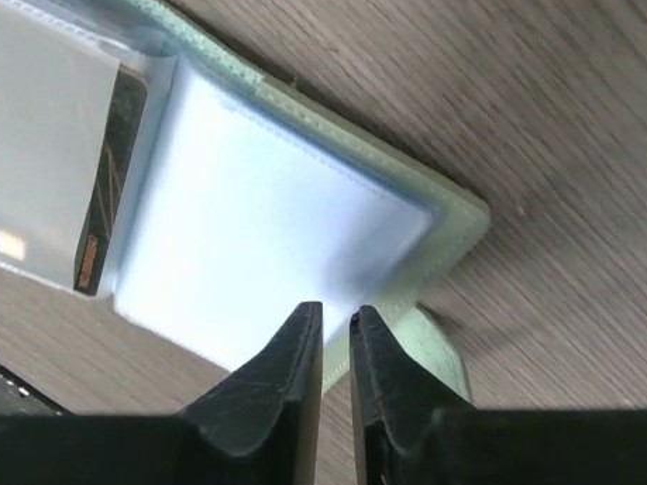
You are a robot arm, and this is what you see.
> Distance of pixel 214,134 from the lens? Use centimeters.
The camera is 13 centimeters from pixel 214,134.
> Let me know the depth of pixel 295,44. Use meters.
It's 0.12 meters away.
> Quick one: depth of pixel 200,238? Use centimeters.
The depth is 16 centimeters.
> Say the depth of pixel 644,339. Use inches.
6 inches.
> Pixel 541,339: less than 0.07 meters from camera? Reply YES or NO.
NO.
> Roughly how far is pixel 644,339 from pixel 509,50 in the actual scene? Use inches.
Somewhere around 3 inches.
